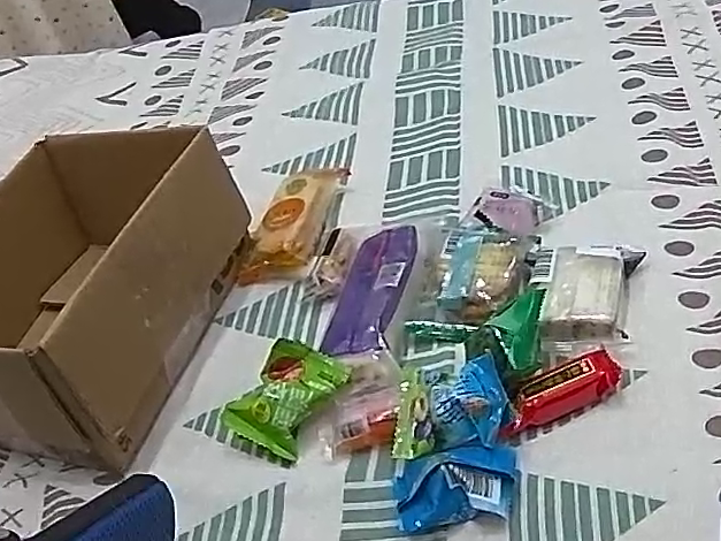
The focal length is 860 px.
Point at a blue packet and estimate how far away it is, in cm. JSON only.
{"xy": [443, 490], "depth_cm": 38.6}
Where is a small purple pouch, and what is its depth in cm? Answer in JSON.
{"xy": [385, 261], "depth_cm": 51.1}
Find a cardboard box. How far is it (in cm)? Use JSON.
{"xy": [78, 387], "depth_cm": 39.9}
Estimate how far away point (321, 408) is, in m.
0.460
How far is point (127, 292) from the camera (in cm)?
44.0
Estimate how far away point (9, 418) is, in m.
0.422
